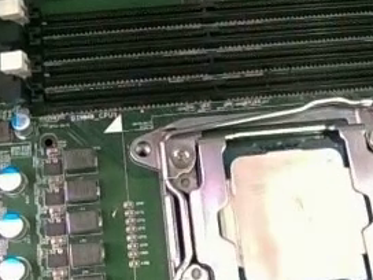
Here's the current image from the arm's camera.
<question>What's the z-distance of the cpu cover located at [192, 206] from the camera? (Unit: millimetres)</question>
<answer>Somewhere near 179 millimetres.</answer>
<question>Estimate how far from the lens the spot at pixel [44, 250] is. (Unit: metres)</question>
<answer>0.176 metres or so.</answer>
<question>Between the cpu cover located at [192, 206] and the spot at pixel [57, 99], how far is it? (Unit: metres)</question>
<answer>Somewhere around 0.059 metres.</answer>
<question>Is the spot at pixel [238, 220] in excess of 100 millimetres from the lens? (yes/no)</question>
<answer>yes</answer>
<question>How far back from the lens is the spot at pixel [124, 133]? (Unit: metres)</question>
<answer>I'd estimate 0.189 metres.</answer>
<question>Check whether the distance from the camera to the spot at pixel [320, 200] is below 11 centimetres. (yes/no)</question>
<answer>no</answer>
